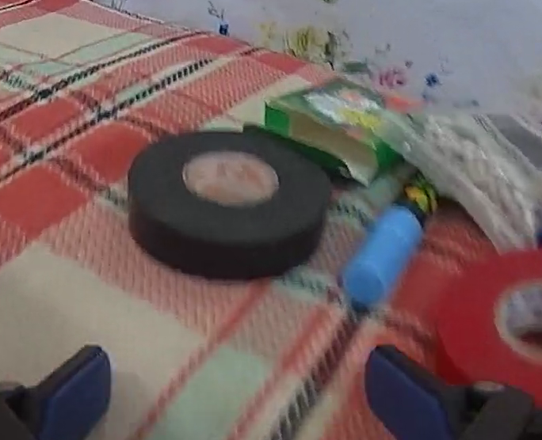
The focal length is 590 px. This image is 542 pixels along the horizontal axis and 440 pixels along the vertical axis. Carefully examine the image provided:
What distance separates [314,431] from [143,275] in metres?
0.077

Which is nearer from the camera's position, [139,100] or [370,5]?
[139,100]

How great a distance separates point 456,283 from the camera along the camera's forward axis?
0.601 feet

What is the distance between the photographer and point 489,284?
0.180 metres

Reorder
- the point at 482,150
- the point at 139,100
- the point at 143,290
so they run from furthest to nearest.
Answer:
the point at 139,100 > the point at 482,150 > the point at 143,290

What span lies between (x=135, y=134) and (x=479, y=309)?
165 millimetres

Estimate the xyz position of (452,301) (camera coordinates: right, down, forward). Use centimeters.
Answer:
(5.7, 2.5, 17.7)

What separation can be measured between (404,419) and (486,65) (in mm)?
292

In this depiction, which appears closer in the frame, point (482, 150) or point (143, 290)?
point (143, 290)

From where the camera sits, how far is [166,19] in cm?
43.6

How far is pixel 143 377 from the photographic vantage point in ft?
0.506

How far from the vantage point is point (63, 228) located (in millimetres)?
200

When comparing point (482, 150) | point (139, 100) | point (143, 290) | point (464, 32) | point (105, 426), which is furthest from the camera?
point (464, 32)

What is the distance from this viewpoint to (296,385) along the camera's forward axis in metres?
0.160

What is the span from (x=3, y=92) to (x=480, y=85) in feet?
0.927

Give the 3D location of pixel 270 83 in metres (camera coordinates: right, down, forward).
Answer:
(0.000, -0.077, 0.327)

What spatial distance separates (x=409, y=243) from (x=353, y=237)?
25 millimetres

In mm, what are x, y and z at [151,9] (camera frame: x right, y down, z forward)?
(-92, -166, 437)

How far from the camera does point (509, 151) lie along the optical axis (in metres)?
0.227

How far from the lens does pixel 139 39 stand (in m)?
0.364

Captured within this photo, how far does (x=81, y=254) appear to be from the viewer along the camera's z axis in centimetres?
19.2

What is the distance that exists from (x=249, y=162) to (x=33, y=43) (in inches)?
7.94

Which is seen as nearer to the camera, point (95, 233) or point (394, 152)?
point (95, 233)
